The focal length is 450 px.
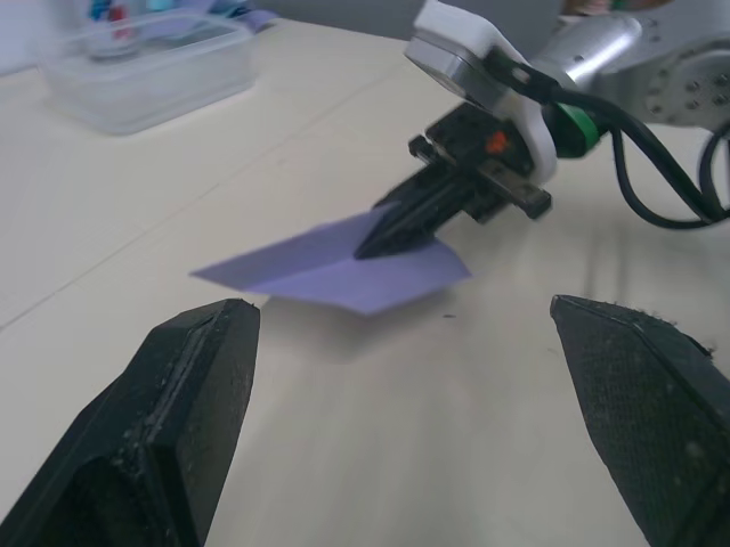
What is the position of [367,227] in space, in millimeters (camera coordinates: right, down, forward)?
(1, -24, 239)

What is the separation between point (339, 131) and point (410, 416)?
12.28 inches

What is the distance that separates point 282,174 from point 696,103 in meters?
0.28

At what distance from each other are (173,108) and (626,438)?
0.49 metres

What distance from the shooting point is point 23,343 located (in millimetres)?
247

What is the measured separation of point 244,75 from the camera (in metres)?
0.51

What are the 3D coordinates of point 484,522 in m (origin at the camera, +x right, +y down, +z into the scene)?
(0.047, 0.099, 0.175)

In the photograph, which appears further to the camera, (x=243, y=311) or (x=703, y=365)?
(x=243, y=311)

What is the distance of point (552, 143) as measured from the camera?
0.741 ft

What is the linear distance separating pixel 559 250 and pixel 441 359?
132 millimetres

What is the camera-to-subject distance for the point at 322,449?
0.20m

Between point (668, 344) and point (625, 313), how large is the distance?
1.1 centimetres

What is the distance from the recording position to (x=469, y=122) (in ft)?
0.74

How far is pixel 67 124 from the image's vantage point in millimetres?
445

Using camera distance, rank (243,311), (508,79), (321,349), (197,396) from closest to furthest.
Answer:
1. (197,396)
2. (243,311)
3. (508,79)
4. (321,349)

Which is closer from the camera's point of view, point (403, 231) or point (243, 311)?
point (243, 311)

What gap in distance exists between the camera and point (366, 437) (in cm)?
20.5

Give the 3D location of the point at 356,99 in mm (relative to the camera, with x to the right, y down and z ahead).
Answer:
(-10, -193, 501)

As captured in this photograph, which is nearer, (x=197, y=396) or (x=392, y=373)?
(x=197, y=396)

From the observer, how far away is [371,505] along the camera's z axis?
18.0 cm

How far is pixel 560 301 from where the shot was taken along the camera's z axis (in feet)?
0.33

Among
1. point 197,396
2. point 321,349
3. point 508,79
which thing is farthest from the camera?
point 321,349

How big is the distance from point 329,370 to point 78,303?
6.43 inches
